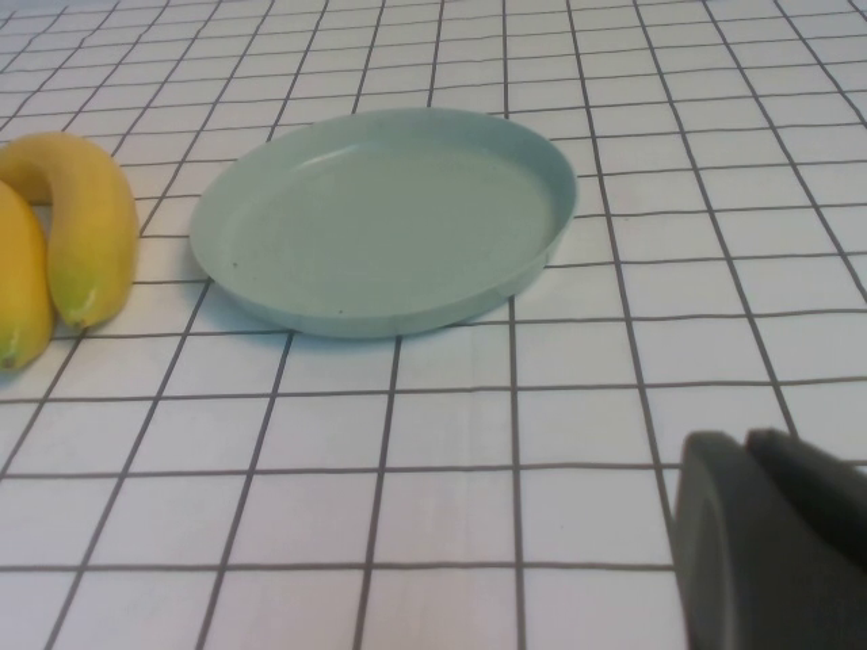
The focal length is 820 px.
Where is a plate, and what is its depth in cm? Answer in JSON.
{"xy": [386, 222], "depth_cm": 41.7}
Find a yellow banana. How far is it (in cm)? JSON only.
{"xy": [25, 304], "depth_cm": 33.8}
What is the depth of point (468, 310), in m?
0.351
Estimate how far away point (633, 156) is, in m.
0.456
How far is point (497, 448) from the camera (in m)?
0.300
